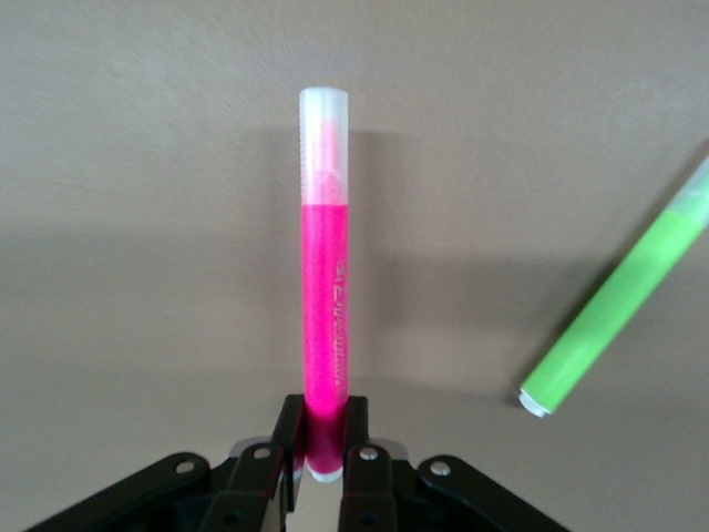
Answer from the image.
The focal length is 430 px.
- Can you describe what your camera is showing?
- A black gripper is positioned around the lower end of a bright pink marker, with a green marker lying to the right on a plain greyish surface.
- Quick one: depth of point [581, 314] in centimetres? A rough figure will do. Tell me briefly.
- Maybe 18 cm.
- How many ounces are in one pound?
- 16 ounces
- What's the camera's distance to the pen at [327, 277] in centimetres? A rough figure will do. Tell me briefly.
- Roughly 14 cm from the viewpoint.
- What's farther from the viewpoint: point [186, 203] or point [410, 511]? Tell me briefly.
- That would be point [186, 203].
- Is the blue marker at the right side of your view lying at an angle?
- The marker on the right is lying at an angle, but it is green, not blue.
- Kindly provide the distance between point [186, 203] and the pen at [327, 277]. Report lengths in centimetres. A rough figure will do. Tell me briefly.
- Best guess: 8 cm.
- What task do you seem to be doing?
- Grasping a pink marker
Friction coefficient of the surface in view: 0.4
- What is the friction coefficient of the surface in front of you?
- 0.4
